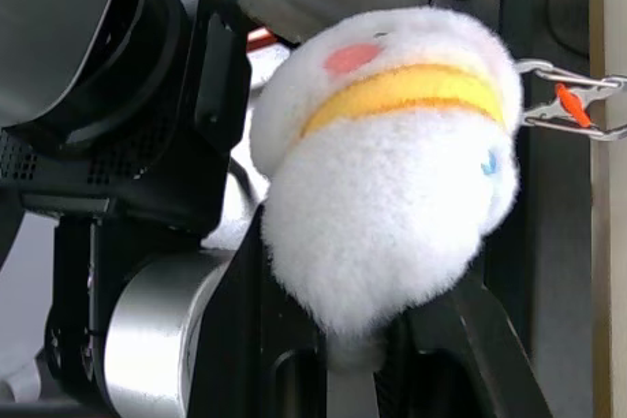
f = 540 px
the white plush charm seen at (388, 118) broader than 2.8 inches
no
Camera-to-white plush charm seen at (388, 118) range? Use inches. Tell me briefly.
2.5 inches or so.
